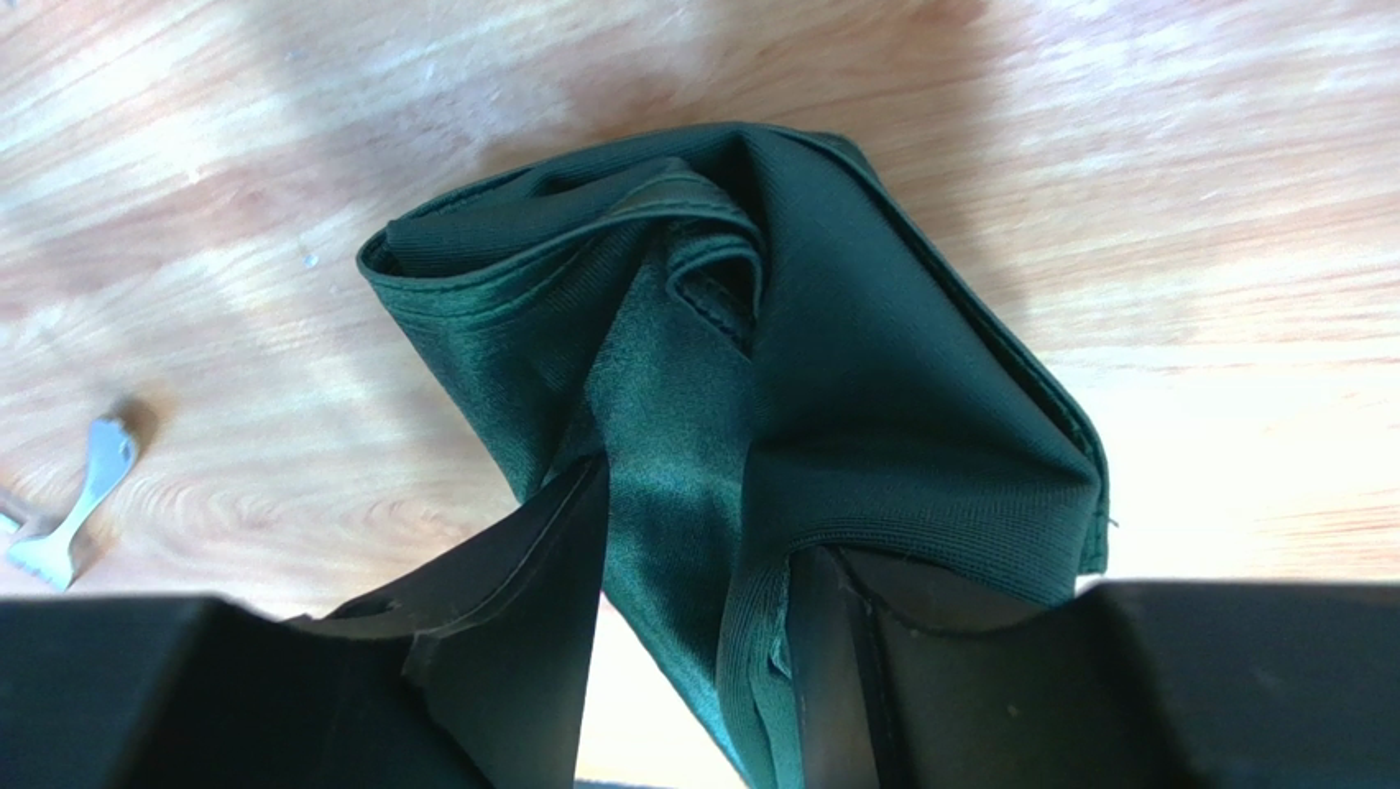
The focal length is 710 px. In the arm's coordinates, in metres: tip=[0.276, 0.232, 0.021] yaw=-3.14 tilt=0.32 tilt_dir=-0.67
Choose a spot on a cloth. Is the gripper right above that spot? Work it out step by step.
Cloth: pixel (677, 304)
Spot straight below the gripper: (688, 473)
Offset right in the picture ≈ 0.000 m
Offset up in the picture ≈ 0.044 m
Picture right, in the arm's axes = (cos(yaw), sin(yaw)) = (cos(-3.14), sin(-3.14)) = (-1.000, -0.002)
Picture up, in the arm's axes = (-sin(yaw), cos(yaw)) = (0.002, -1.000)
Move = offset right · picture right + offset up · picture up = 0.000 · (-1.000, -0.002) + 0.044 · (0.002, -1.000) = (0.000, -0.044) m
Goal = tip + move = (0.276, 0.232) + (0.000, -0.044) = (0.276, 0.188) m
Length of the move = √(0.000² + (-0.044)²) = 0.044 m
Lined up (within 0.02 m)? 0.044 ≥ 0.02, so no
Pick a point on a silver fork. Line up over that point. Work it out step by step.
Silver fork: pixel (41, 554)
Spot straight below the gripper: (688, 473)
Offset right in the picture ≈ -0.254 m
Offset up in the picture ≈ -0.107 m
Picture right, in the arm's axes = (cos(yaw), sin(yaw)) = (cos(-3.14), sin(-3.14)) = (-1.000, -0.002)
Picture up, in the arm's axes = (-sin(yaw), cos(yaw)) = (0.002, -1.000)
Move = offset right · picture right + offset up · picture up = -0.254 · (-1.000, -0.002) + (-0.107) · (0.002, -1.000) = (0.254, 0.108) m
Goal = tip + move = (0.276, 0.232) + (0.254, 0.108) = (0.530, 0.340) m
Length of the move = √(0.254² + 0.108²) = 0.276 m
Lined up to begin with (within 0.02 m)? 0.276 ≥ 0.02, so no
